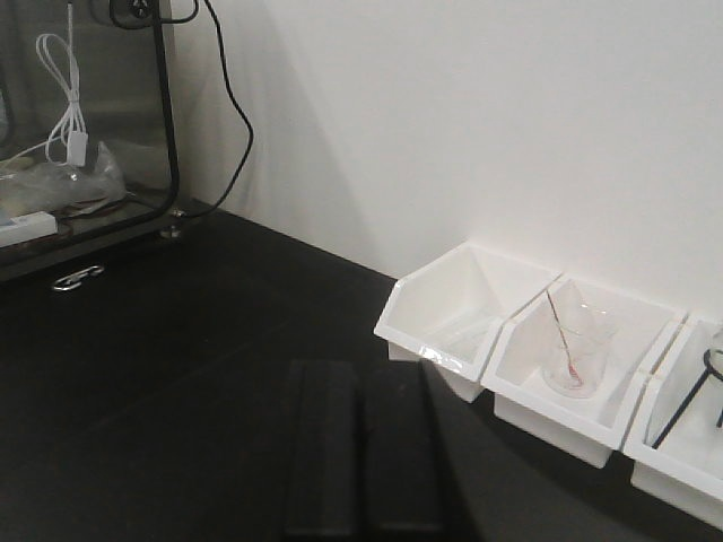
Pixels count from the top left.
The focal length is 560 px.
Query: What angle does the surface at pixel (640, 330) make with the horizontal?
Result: About 73 degrees.
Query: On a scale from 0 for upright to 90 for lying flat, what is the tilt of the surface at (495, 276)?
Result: About 4 degrees.
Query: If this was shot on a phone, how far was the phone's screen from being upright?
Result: About 27 degrees.
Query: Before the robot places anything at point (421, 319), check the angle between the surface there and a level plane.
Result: About 82 degrees.
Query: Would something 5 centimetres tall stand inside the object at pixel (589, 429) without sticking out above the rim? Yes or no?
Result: Yes.
